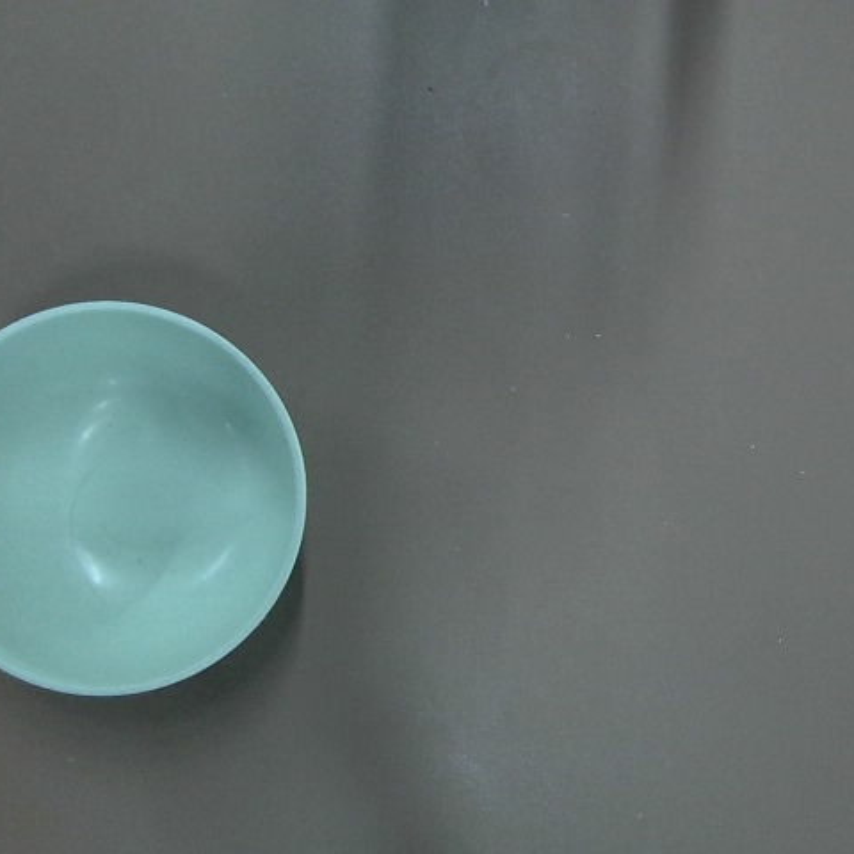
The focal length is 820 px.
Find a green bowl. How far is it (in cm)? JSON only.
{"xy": [112, 470], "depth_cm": 32.9}
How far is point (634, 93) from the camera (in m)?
0.353
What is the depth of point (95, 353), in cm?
30.6
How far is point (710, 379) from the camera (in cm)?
35.4
